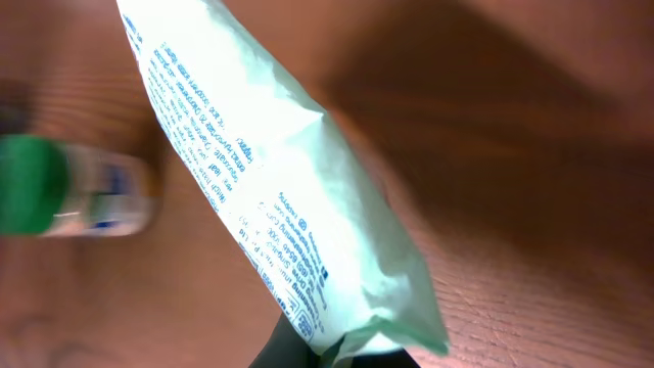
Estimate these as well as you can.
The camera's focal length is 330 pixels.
Given the point at (36, 30) and the point at (225, 317), the farther one from the lens is the point at (36, 30).
The scene depth at the point at (39, 335) is 32.1 cm.
The point at (270, 218) has a depth from the camera of 7.3 cm.
Comparing the point at (261, 232) and the point at (43, 342), the smaller distance from the camera belongs to the point at (261, 232).
The z-distance from the camera to the point at (235, 268) is 21.2 cm.
A straight line from the point at (39, 335) to the point at (36, 30) would be 39.3 cm long.
